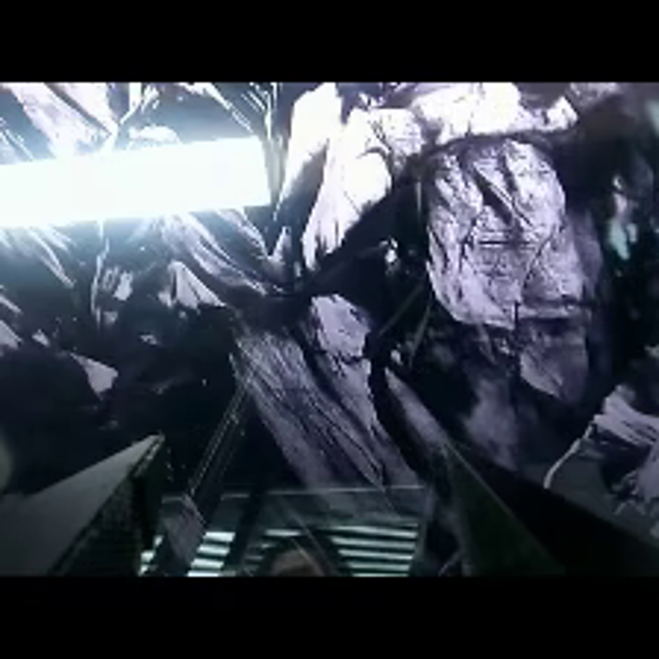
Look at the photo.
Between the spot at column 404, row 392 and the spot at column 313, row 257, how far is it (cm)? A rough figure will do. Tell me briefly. About 8 cm, straight-line.
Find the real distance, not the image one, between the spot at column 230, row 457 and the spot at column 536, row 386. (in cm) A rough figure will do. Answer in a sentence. I'd say 16 cm.
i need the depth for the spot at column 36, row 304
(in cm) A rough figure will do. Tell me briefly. Maybe 33 cm.
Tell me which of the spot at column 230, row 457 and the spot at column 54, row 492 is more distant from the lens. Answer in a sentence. My answer is the spot at column 230, row 457.
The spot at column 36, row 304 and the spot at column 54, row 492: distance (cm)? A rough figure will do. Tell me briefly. Around 23 cm, point to point.
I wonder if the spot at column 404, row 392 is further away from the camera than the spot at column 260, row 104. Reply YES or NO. YES.
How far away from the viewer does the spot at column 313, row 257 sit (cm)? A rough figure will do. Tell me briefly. Around 30 cm.
